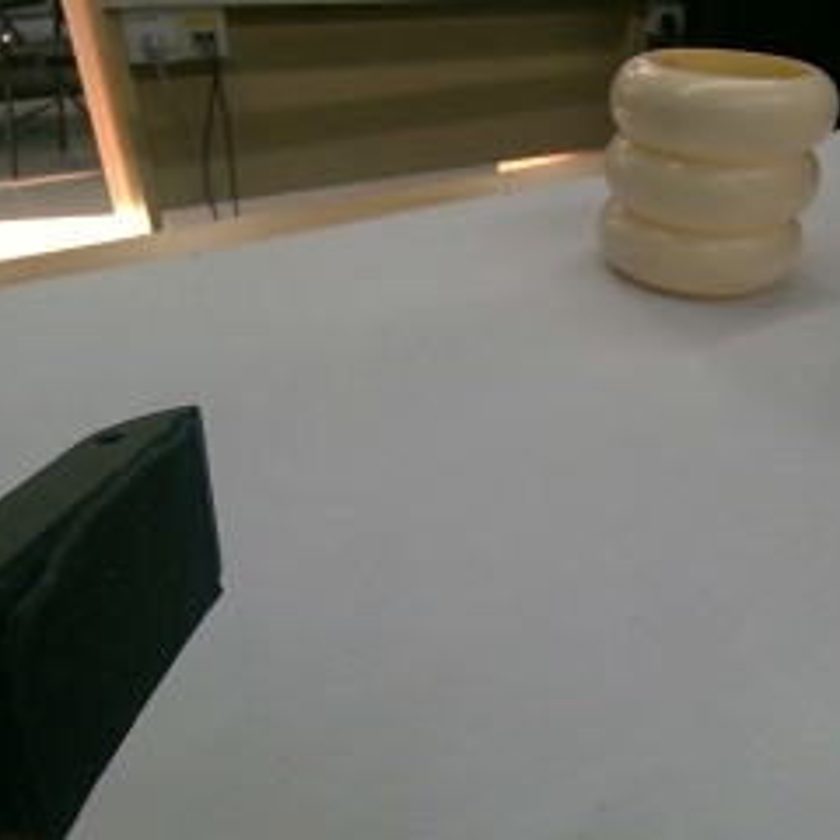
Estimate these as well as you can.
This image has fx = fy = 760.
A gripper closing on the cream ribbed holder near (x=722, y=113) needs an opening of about 97 mm.
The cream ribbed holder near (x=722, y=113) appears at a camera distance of 319 mm.
